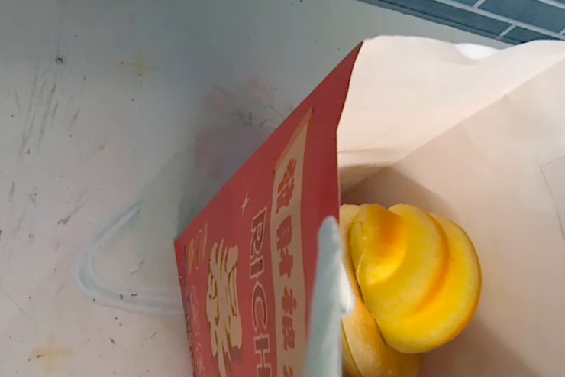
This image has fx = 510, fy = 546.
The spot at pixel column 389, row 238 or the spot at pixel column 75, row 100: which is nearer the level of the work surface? The spot at pixel column 75, row 100.
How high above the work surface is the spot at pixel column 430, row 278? 189 millimeters.
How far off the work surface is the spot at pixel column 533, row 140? 237 millimeters.
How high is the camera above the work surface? 390 millimeters.
